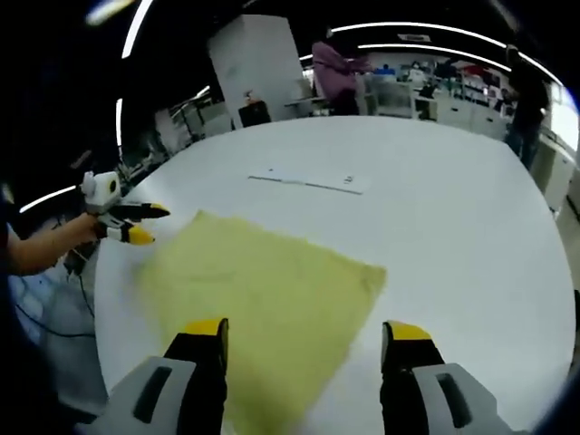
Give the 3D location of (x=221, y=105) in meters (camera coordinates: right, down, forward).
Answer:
(-1.432, -2.300, 2.697)

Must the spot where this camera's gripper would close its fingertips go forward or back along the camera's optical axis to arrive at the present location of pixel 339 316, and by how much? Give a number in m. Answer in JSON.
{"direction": "forward", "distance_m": 0.032}

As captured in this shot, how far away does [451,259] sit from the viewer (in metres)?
0.166

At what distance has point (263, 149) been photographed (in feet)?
1.985

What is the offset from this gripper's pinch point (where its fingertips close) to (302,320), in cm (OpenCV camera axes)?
(-1.0, 2.6, 3.7)

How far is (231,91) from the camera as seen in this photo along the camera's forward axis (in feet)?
7.832

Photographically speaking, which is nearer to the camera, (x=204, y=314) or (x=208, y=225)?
(x=204, y=314)

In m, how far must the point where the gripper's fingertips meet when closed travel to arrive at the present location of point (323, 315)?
0.042

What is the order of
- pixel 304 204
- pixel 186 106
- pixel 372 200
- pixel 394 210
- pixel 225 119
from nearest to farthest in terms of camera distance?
pixel 394 210 < pixel 372 200 < pixel 304 204 < pixel 225 119 < pixel 186 106

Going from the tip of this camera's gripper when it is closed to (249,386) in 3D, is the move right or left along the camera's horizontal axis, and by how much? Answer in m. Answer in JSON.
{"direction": "left", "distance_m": 0.057}

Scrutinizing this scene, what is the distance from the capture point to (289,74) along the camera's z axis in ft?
7.663

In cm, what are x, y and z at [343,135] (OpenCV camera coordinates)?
(13.3, -30.1, 53.0)

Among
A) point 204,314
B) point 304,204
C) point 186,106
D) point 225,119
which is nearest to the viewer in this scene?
point 204,314

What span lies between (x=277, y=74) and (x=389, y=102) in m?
1.780

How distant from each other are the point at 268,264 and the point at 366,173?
0.800ft

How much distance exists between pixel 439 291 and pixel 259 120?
111.54 inches

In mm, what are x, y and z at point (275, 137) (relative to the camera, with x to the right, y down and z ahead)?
(-99, -379, 691)

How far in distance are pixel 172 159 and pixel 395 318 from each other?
5.963 ft

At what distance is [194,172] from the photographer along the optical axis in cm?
66.7

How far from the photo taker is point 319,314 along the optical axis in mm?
165

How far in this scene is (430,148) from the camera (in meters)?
0.368

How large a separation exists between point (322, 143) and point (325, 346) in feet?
1.665

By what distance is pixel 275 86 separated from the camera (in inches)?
88.32

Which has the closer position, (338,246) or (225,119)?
(338,246)

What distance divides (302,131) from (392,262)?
0.638m

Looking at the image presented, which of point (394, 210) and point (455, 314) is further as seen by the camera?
point (394, 210)

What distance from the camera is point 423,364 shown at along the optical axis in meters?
0.053
